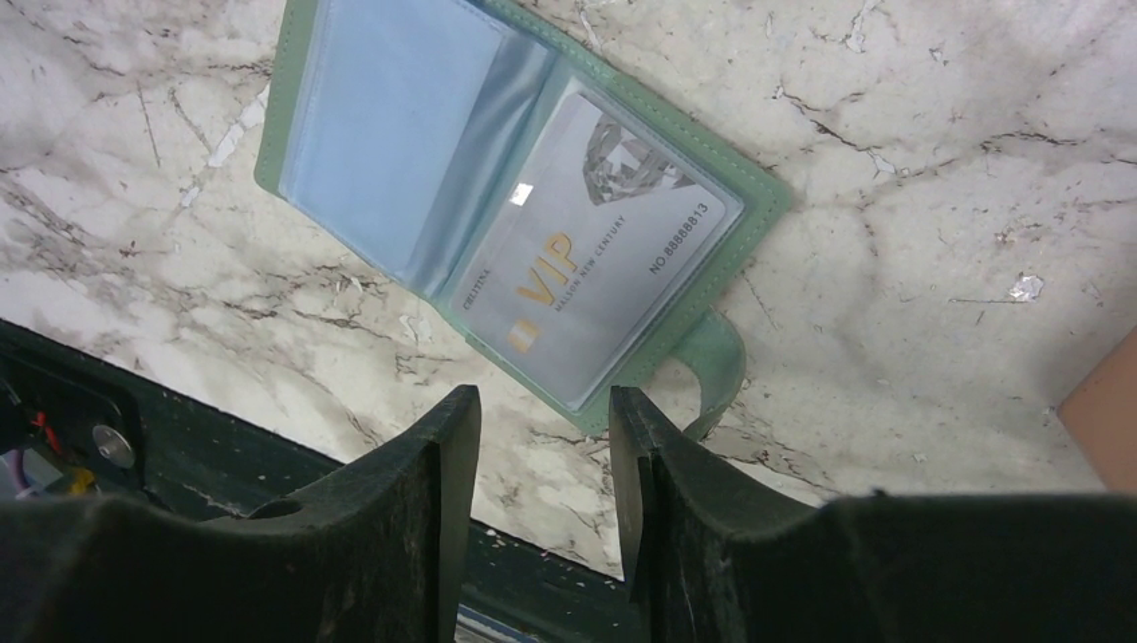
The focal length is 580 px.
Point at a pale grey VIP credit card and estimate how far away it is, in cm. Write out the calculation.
Location: (613, 220)
Opposite edges: (507, 200), (660, 310)
Apparent span = sqrt((660 - 507)^2 + (310 - 200)^2) = 188 px
Actual span ≈ 5.9 cm
Distance = focal length * actual span / apparent span = 580 * 5.9 / 188 = 18.2 cm
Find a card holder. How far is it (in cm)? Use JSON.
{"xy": [495, 166], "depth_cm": 17.6}
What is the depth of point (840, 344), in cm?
17.2
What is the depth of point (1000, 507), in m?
0.03
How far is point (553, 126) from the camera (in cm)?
17.0
